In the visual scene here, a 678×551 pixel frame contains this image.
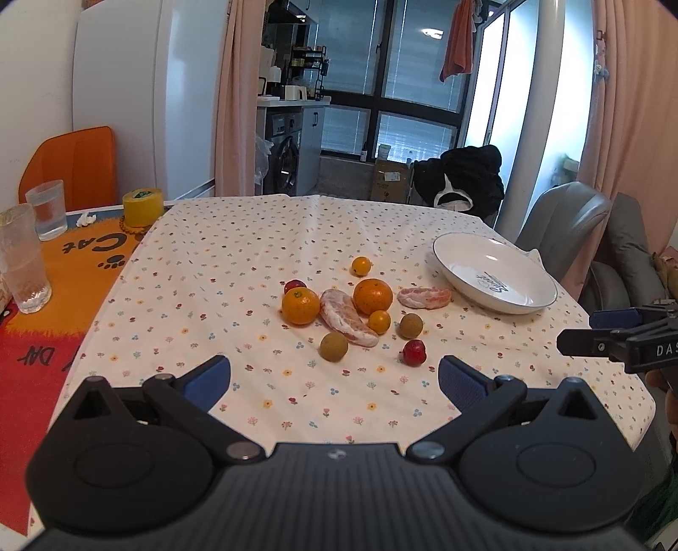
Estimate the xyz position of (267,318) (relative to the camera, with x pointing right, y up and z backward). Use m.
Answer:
(-0.073, -0.037, -0.325)

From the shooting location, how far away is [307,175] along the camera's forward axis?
257.8 centimetres

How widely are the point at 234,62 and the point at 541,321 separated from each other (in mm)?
1336

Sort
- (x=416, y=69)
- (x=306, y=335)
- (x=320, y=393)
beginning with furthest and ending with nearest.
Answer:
(x=416, y=69) → (x=306, y=335) → (x=320, y=393)

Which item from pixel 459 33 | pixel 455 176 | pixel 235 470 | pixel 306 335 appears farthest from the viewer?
pixel 459 33

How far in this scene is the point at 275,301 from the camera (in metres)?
0.352

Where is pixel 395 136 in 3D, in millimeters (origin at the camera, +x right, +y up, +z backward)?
(555, 1390, -2717)

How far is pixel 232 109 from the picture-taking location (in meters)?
1.111

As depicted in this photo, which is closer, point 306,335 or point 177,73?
point 306,335

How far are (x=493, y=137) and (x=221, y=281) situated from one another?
202.6 cm

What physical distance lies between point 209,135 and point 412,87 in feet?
7.019

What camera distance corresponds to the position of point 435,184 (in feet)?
4.303

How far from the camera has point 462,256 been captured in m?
0.484

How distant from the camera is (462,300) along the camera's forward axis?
0.397m

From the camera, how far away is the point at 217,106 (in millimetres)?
1061

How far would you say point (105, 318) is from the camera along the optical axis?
277mm

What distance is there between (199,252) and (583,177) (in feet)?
4.855

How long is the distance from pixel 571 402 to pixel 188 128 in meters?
1.202

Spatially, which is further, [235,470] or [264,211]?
[264,211]

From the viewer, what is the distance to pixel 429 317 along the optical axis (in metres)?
0.365

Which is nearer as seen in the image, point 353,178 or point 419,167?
point 419,167

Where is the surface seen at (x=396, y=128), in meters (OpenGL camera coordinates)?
(0.560, 1.458, -2.673)

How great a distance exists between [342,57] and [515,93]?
1.766 meters
